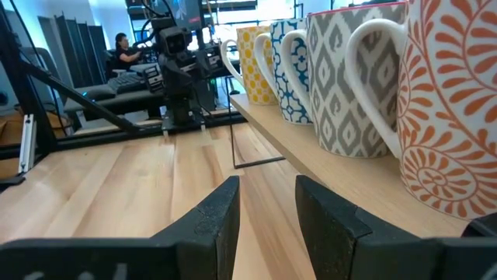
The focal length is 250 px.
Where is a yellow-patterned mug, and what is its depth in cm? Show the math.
Location: (261, 94)
Edges: (243, 28), (252, 102)
Size in pixels = √((252 - 243)² + (102 - 28)²) = 75 px
Physical size ≈ 10.4 cm
Distance from the camera = focal length × physical size / size in pixels = 250 × 10.4 / 75 = 34.7 cm
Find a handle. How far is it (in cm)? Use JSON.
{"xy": [380, 24], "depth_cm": 13.5}
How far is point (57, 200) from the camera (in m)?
0.452
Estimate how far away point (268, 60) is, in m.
0.304
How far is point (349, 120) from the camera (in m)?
0.184
